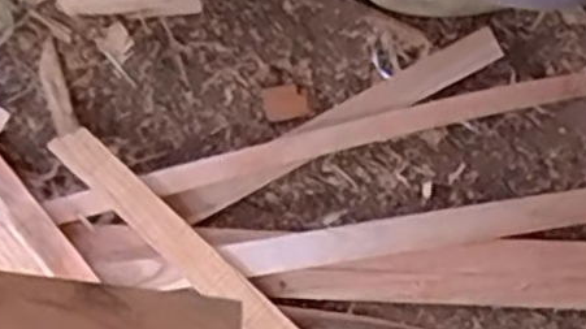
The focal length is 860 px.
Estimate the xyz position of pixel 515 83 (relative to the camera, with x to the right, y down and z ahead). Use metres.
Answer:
(0.192, -0.069, 0.741)

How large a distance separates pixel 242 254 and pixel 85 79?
0.686ft

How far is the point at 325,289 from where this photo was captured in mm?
695

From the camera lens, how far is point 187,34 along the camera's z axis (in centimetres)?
76.0

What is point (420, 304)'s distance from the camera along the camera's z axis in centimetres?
69.9

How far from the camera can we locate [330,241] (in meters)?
0.70

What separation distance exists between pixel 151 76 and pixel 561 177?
364mm

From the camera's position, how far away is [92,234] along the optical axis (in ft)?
2.31

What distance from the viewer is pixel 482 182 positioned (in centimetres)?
72.7

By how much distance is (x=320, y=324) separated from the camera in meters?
0.69

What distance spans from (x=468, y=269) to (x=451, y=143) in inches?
4.34

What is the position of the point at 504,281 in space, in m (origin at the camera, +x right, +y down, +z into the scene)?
(0.174, 0.096, 0.699)

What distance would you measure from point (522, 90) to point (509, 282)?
16.7 centimetres

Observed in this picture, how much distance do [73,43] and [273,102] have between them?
7.14 inches

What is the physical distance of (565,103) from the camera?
73.9 centimetres

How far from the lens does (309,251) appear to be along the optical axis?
0.70m

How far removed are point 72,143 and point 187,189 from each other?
10.1cm

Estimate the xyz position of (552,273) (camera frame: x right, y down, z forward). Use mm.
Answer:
(214, 90, 702)
